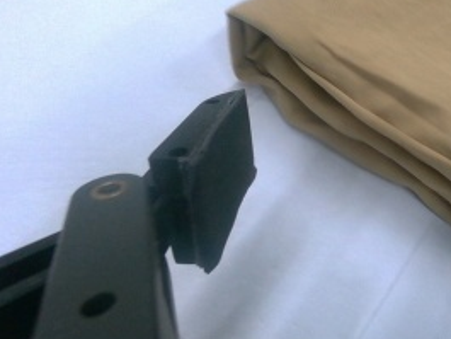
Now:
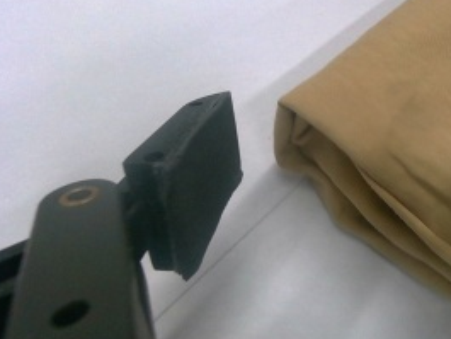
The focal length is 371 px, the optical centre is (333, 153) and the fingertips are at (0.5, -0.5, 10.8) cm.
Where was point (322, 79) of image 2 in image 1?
out of view
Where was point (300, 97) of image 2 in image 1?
[243, 7]
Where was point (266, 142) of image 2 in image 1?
[225, 63]
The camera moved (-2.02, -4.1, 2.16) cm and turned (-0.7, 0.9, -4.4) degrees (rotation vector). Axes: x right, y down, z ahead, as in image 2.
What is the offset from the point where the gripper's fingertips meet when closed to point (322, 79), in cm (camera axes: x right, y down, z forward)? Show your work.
Match in image 1: out of view, so can't triangulate
Estimated depth ≈ 12.3 cm
Right of the camera = (x − centre x) × depth ÷ focal length = (322 − 333) × 12.3 ÷ 371 = -0.4 cm
Down from the camera = (y − centre y) × depth ÷ focal length = (79 − 153) × 12.3 ÷ 371 = -2.5 cm
Offset = (right, down, depth) − fingertips = (-0.4, -2.5, 12.3) − (0.5, -0.5, 10.8) = (-0.9, -2.0, 1.5) cm
Would closing now pinch that exact spot? no
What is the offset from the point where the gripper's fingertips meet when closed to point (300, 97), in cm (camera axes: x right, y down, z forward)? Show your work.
Match in image 1: (243, 7)
Lens distortion: small
Without the rotation = (243, 7) rotated by (0.7, -0.9, 4.4) degrees = (248, -6)
Parallax in y = -6 − 97 = -103 px
Pixels from centre = -6 − 153 = -159 px
Depth = (focal length × move down − pixels from centre × move ahead) ÷ parallax = (371 × (-4.1) − (-159) × 2.16) ÷ (-103) = (-1521.1 − (-343.44)) ÷ (-103) = -1177.66 ÷ (-103) = 11.4 cm
Right of the camera = (x − centre x) × depth ÷ focal length = (300 − 333) × 11.4 ÷ 371 = -1.0 cm
Down from the camera = (y − centre y) × depth ÷ focal length = (97 − 153) × 11.4 ÷ 371 = -1.7 cm
Offset = (right, down, depth) − fingertips = (-1.0, -1.7, 11.4) − (0.5, -0.5, 10.8) = (-1.5, -1.2, 0.6) cm
Would closing now pinch that exact spot? maybe
